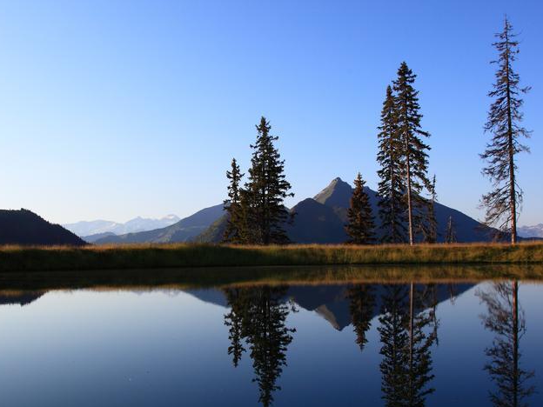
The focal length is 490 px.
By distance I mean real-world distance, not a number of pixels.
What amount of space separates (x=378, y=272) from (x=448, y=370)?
20.5m

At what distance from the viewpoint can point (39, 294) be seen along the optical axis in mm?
19702

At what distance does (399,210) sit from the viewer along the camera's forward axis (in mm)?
52361

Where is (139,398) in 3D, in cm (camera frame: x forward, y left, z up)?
(694, 191, -284)

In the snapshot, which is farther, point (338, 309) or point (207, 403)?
point (338, 309)

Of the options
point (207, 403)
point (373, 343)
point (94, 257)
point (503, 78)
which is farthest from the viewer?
point (503, 78)

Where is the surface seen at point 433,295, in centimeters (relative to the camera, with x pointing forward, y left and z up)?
(1727, -569, -325)

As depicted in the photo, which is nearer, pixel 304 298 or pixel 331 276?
pixel 304 298

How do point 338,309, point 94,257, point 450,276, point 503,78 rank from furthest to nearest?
1. point 503,78
2. point 94,257
3. point 450,276
4. point 338,309

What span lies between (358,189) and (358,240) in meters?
7.20

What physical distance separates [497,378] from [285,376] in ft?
10.8

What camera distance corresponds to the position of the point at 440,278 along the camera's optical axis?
24.1 metres

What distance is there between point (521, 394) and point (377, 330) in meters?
4.41

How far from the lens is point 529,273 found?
26.9m

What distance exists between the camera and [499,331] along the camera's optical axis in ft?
36.0

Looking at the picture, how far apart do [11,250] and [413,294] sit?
2705 cm

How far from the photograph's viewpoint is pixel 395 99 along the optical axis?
47078 millimetres

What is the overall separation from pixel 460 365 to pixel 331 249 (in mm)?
28936

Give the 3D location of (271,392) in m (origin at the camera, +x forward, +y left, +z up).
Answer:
(7.17, -0.01, -2.82)

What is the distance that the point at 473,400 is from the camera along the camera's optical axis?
6665 mm

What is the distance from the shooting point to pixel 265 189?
55428 millimetres

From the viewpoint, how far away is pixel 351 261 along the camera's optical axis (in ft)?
118

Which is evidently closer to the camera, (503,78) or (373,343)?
(373,343)
